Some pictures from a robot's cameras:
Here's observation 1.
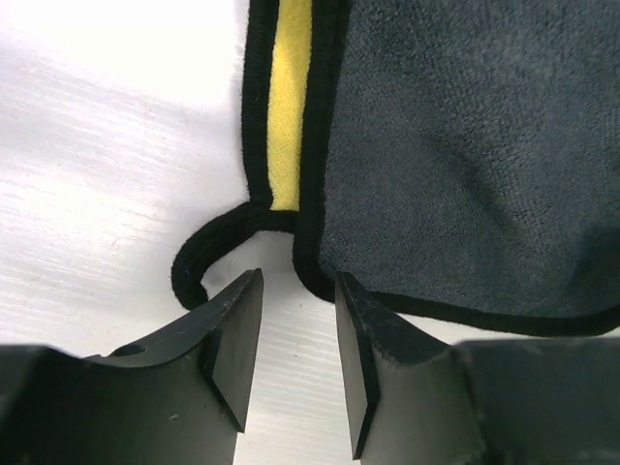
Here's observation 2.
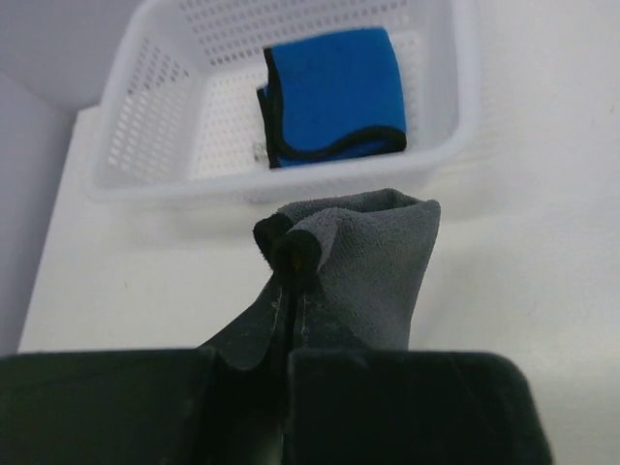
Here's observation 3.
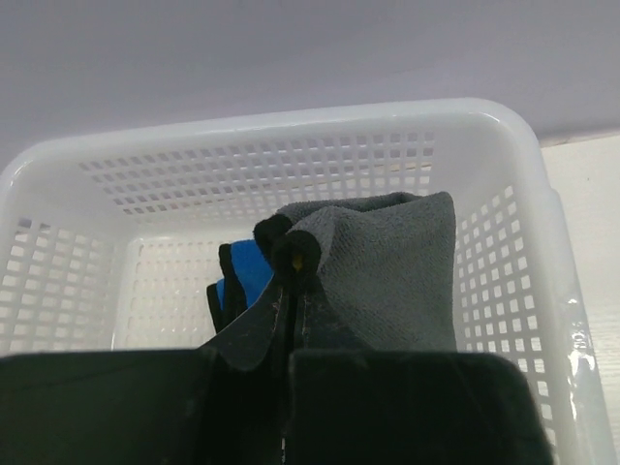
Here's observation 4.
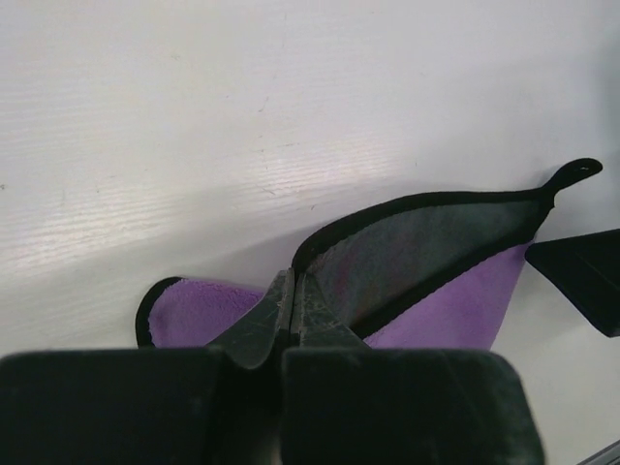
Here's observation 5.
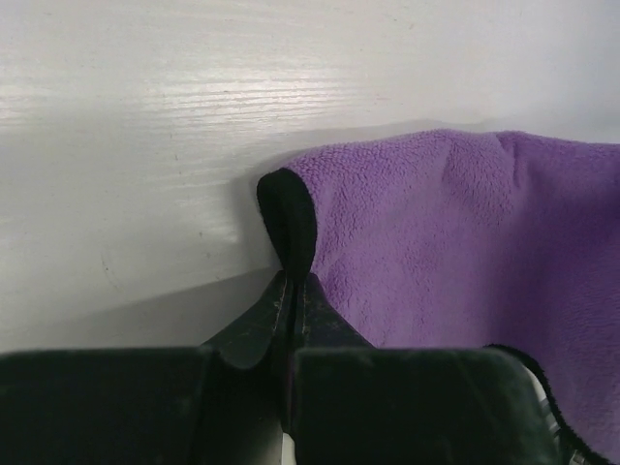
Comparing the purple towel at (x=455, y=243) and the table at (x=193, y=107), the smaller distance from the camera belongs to the table.
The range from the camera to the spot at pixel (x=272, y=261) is 148 millimetres.
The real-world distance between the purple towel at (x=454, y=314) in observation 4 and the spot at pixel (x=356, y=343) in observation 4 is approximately 227 millimetres.
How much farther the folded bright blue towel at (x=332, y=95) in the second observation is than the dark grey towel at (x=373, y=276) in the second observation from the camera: 223 millimetres.
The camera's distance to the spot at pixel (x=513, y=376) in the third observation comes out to 32 millimetres.
